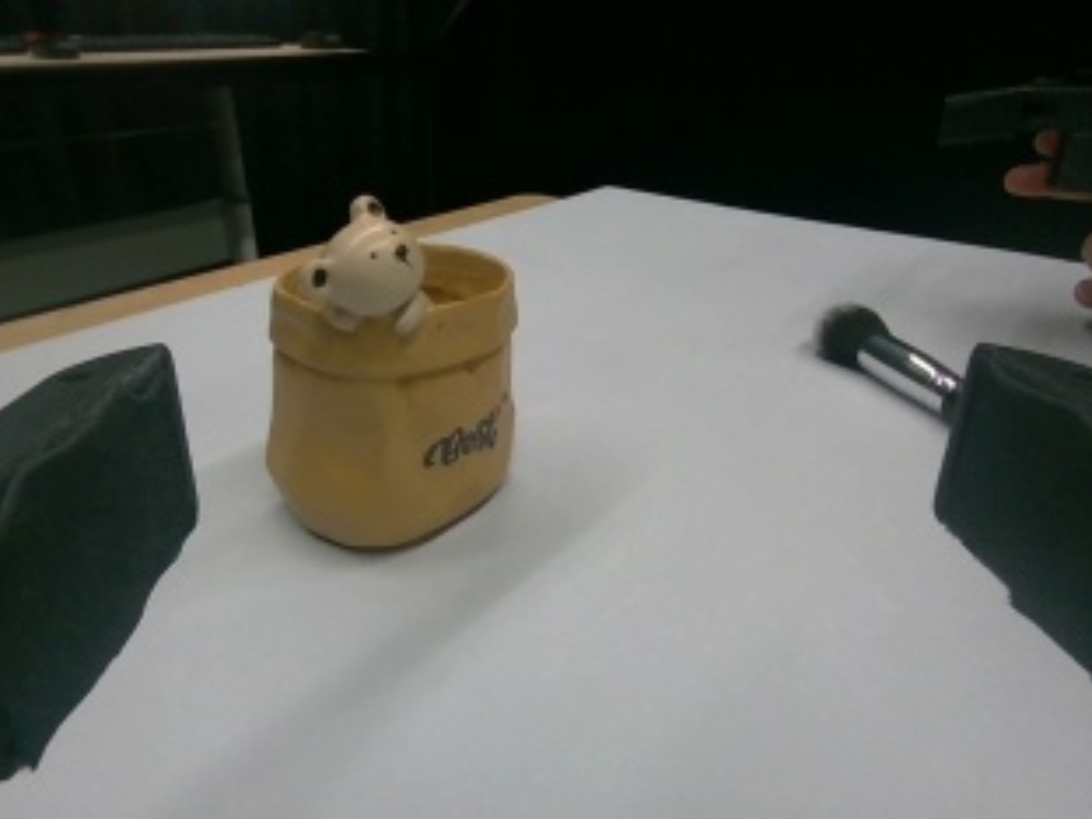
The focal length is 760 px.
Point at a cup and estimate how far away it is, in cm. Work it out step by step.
Pixel: (390, 400)
Endpoints: (276, 370), (510, 376)
Apparent size = √((510 - 276)² + (376 - 370)²) = 234 px
Real size ≈ 7.3 cm
Depth = focal length · real size / apparent size = 760 · 7.3 / 234 = 23.7 cm
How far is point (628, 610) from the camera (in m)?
0.218
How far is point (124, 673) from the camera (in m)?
0.195
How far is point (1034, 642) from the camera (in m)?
0.208
